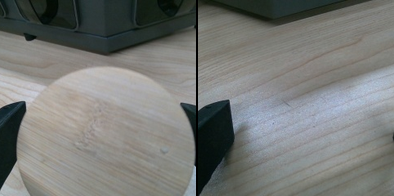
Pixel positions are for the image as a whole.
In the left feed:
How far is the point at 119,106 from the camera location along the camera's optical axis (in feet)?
0.247

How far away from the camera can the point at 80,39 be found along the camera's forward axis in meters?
0.209

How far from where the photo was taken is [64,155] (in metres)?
0.065

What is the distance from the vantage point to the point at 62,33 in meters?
0.212

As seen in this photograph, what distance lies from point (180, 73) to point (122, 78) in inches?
5.35

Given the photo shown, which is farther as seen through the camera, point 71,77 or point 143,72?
point 143,72

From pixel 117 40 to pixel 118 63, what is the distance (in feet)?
0.086

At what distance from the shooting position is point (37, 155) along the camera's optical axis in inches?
2.52

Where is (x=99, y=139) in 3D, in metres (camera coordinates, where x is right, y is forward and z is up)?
(0.000, 0.068, -0.016)

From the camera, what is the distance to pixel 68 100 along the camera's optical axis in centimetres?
7.8

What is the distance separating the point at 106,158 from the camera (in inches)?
2.51

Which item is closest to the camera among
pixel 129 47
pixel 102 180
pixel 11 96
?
pixel 102 180

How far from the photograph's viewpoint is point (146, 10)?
0.179 meters

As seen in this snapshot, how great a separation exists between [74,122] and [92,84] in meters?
0.020

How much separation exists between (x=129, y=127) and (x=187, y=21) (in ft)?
0.654

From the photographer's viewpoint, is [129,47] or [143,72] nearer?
[143,72]

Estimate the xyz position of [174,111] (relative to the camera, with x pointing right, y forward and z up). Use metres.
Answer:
(0.030, 0.073, -0.005)
